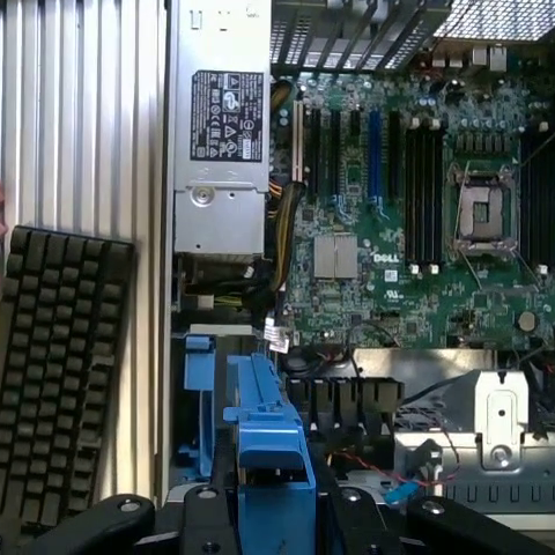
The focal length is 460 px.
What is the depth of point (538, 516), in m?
0.395
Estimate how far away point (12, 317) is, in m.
0.448
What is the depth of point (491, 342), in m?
0.477
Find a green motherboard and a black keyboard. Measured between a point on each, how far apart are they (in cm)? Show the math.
Green motherboard: pixel (392, 271), depth: about 47.1 cm
Black keyboard: pixel (53, 369), depth: about 44.5 cm
Difference across the image: about 35.5 cm
Depth difference = 47.1 - 44.5 = 2.6 cm
Distance = sqrt(difference across the image^2 + depth difference^2) = sqrt(35.5^2 + 2.6^2) = 35.6 cm
